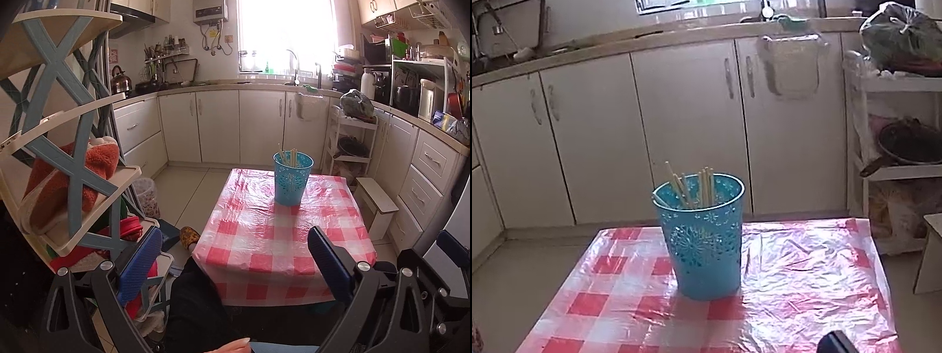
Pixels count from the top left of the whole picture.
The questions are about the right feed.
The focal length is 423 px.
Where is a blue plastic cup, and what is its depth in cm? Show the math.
Position in the image: (701, 239)
Endpoints: (667, 245), (741, 232)
Size in pixels = sqrt((741 - 667)^2 + (245 - 232)^2) = 75 px
True size ≈ 10.7 cm
Depth = focal length * true size / size in pixels = 423 * 10.7 / 75 = 60.3 cm
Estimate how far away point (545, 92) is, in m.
1.542
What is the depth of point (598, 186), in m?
1.689
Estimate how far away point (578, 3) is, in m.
1.850
